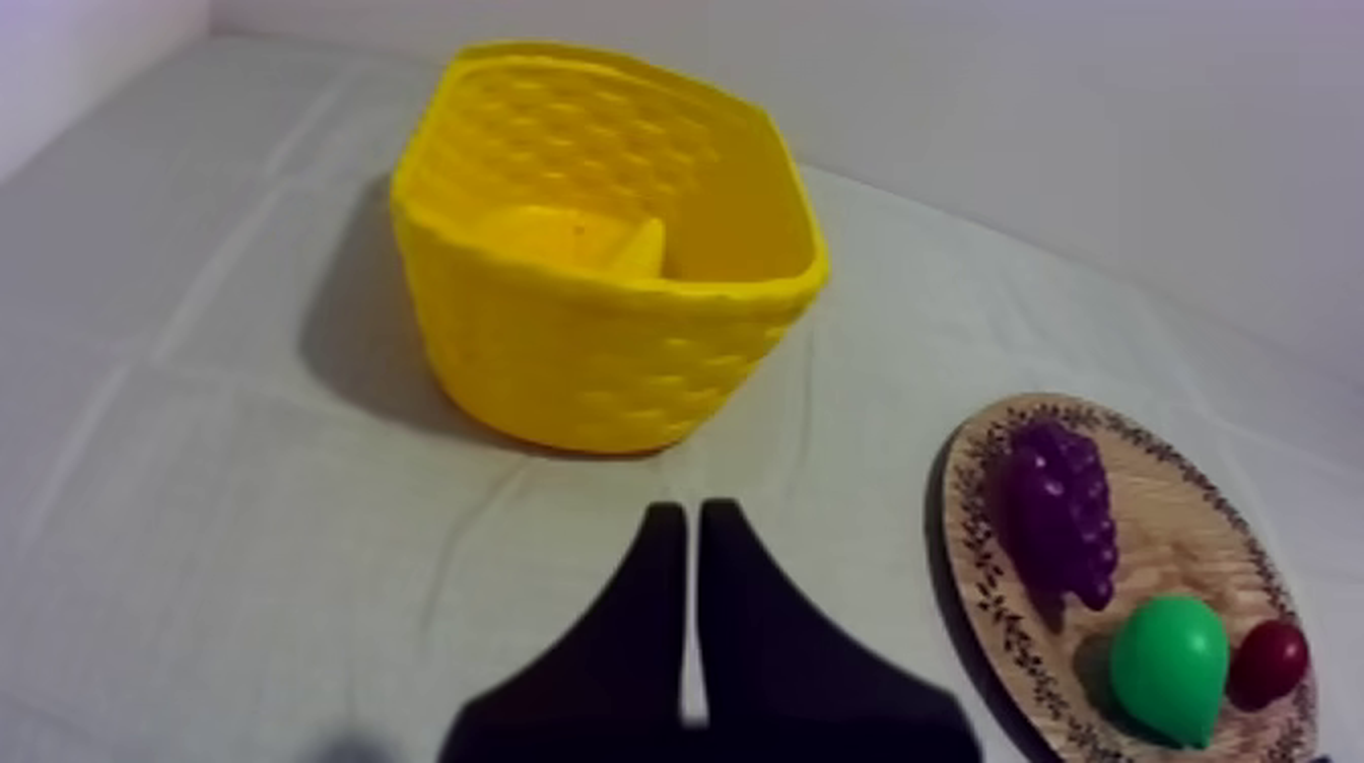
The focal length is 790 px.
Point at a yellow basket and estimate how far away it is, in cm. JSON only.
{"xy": [609, 376], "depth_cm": 32.8}
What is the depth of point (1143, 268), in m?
0.736
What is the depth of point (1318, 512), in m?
0.537
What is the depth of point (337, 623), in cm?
27.6
